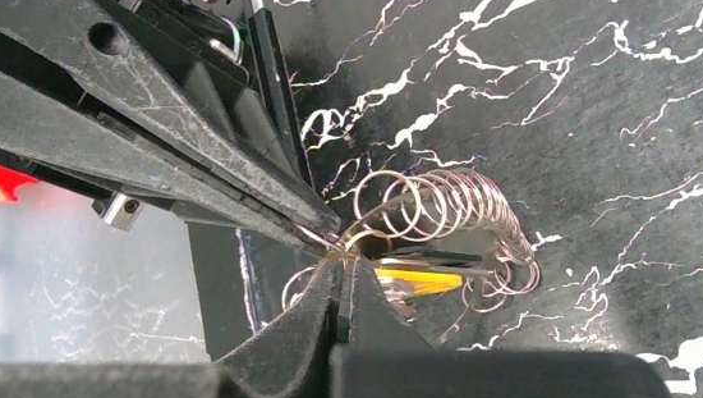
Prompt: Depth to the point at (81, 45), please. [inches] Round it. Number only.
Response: 6

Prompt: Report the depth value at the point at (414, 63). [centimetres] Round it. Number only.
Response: 34

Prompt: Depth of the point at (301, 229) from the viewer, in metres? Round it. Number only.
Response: 0.16

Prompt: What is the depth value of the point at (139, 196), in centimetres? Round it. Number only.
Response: 20

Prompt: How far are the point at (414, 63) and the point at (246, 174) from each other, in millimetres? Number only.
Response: 211

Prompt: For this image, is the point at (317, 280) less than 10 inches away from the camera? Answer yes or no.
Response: Yes

